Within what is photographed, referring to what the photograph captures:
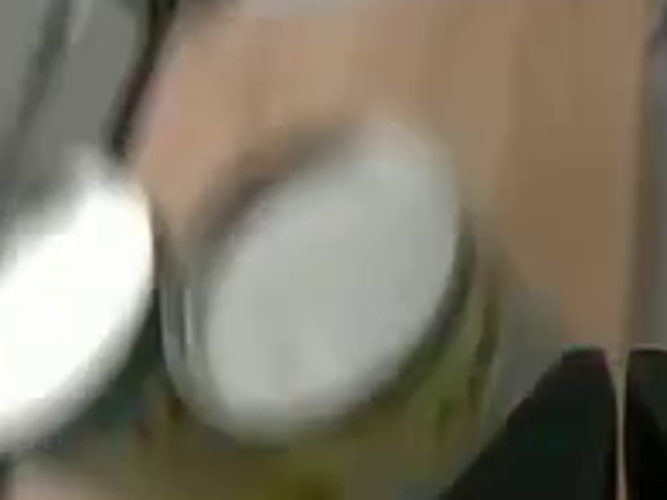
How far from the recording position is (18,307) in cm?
25.9

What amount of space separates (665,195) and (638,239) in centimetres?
5.6

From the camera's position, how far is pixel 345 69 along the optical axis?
39.5cm

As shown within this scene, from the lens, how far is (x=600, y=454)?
3.09 inches

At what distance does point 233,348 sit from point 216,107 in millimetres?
205

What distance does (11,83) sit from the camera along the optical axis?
2.16 metres

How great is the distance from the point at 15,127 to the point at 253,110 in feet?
5.77

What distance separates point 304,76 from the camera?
402 millimetres

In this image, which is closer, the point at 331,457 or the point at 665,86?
the point at 331,457

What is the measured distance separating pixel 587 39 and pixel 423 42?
0.06 m

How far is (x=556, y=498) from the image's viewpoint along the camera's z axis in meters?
0.07

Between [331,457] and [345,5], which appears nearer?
[331,457]

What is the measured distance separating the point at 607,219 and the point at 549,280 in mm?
25

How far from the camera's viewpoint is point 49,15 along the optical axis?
223.1 centimetres

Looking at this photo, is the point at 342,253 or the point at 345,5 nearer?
the point at 342,253

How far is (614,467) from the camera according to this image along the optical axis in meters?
0.08

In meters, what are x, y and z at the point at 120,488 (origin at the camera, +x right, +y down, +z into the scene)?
(-0.047, 0.054, 0.264)

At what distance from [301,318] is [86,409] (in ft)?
0.17

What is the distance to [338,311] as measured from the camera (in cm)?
21.7

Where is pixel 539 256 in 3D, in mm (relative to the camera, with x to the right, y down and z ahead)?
(60, 2, 316)

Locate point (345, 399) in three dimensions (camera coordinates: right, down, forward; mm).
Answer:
(3, 28, 209)
